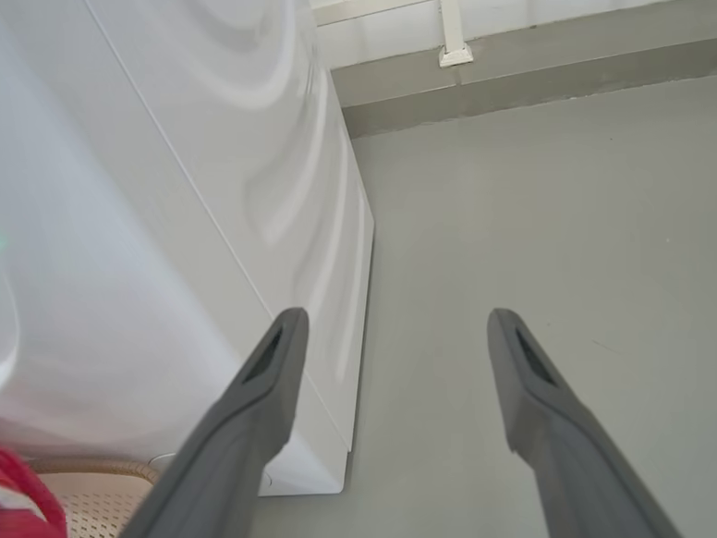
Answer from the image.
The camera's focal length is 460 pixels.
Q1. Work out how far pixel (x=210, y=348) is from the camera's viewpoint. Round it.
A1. Around 28 cm.

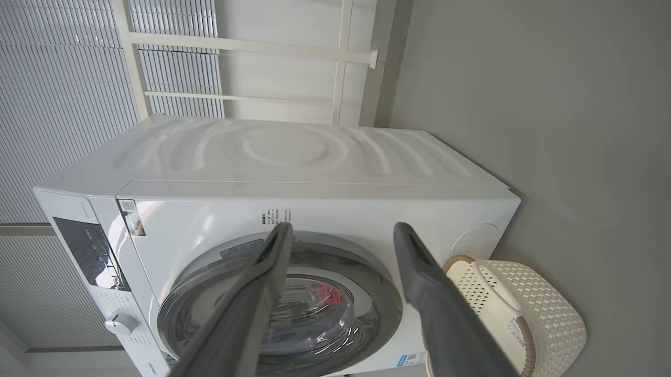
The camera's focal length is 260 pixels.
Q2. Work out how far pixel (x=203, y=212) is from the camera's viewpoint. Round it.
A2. Around 41 cm.

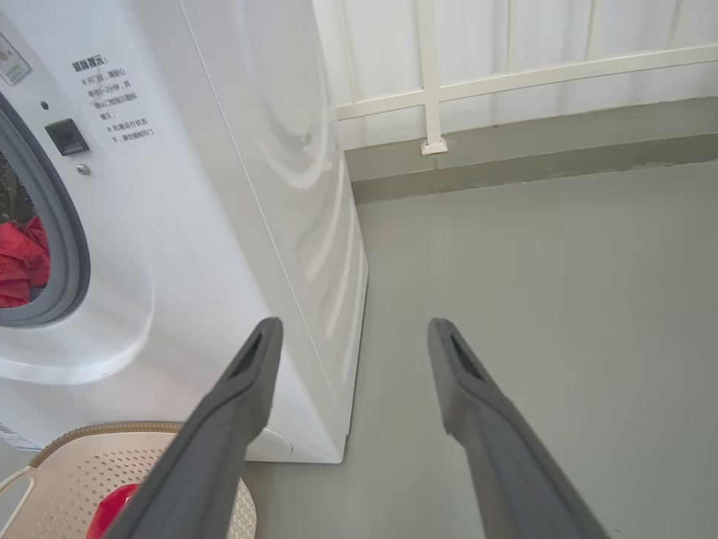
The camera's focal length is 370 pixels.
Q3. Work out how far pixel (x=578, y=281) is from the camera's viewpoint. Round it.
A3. Around 72 cm.

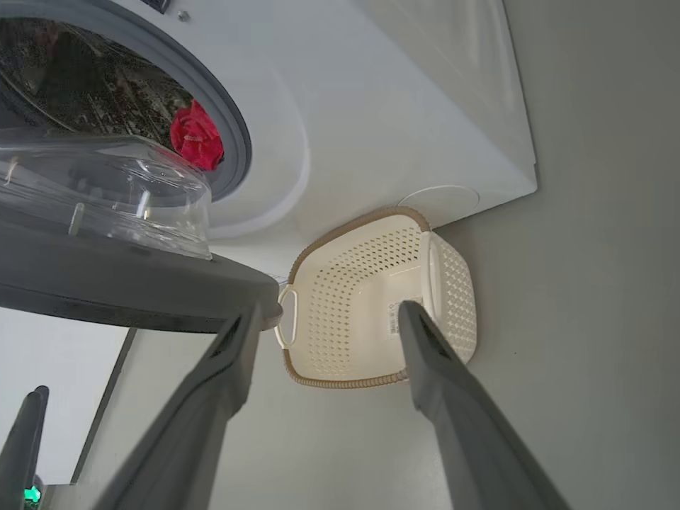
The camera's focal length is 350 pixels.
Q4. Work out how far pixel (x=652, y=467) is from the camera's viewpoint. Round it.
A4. Around 33 cm.

